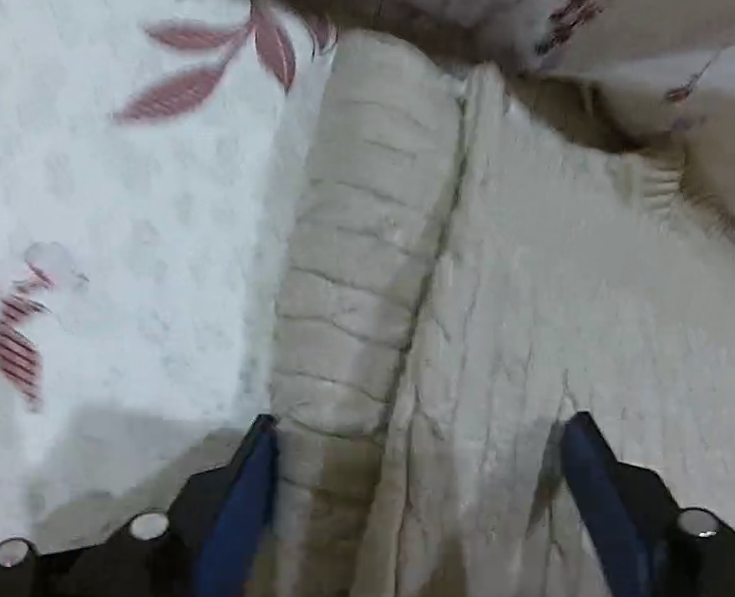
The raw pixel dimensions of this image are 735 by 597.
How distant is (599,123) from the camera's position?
22.6 centimetres

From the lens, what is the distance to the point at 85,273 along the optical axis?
0.404ft

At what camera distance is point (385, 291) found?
0.140m

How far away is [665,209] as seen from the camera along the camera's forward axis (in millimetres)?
225

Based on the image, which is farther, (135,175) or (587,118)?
(587,118)

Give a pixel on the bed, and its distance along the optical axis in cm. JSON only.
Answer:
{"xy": [54, 252], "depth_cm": 12.1}

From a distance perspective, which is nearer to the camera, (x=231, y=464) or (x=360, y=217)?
(x=231, y=464)

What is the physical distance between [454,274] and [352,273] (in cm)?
3.0

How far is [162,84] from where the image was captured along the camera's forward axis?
14.8cm

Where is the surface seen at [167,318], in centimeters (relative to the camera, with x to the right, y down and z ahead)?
(-5.3, 0.5, 13.0)

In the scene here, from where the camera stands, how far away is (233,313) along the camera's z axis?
138 millimetres

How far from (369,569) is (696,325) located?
0.194 m

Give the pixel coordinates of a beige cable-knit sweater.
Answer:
(514, 336)

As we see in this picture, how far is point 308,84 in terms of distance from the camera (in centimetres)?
17.1

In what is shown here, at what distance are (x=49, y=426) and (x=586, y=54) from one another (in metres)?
0.230

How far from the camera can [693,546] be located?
0.204 ft

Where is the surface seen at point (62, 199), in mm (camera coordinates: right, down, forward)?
(-87, -27, 125)

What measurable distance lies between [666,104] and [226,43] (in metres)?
0.189

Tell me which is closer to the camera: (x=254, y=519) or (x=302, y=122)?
(x=254, y=519)
